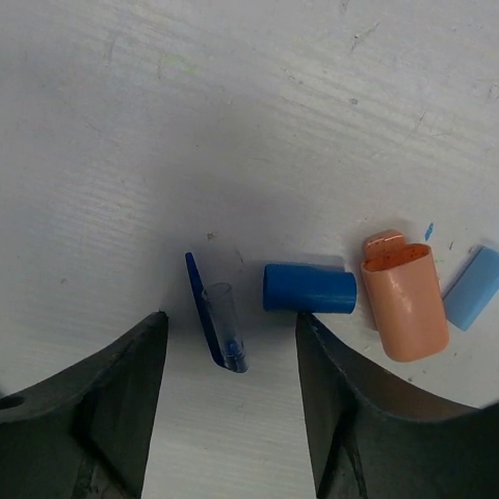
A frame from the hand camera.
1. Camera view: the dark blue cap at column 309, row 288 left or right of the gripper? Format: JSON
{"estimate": "right"}
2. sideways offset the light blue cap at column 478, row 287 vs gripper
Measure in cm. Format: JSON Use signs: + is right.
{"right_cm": 8.8}
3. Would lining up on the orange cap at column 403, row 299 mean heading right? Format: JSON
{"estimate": true}
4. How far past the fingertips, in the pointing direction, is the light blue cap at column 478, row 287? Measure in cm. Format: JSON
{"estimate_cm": 0.5}
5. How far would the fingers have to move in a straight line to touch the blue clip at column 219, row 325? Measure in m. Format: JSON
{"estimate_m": 0.006}
